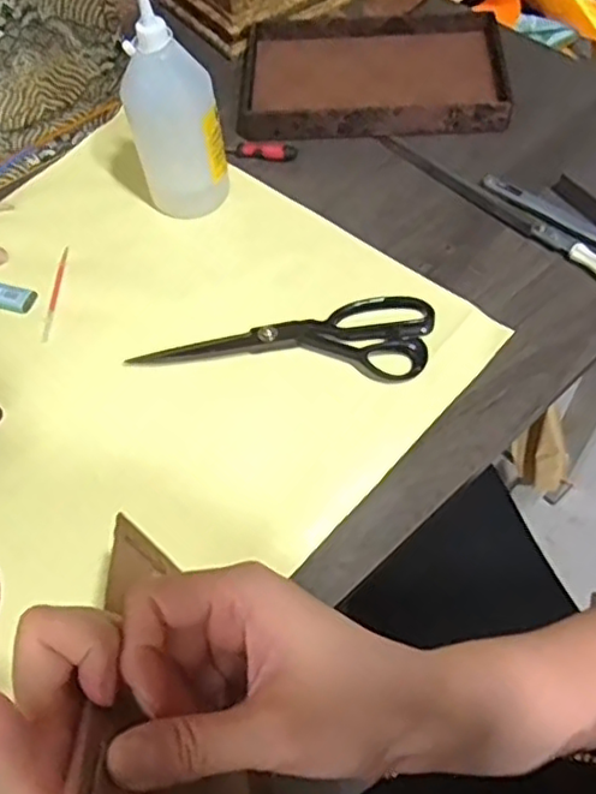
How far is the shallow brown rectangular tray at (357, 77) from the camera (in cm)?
76.5
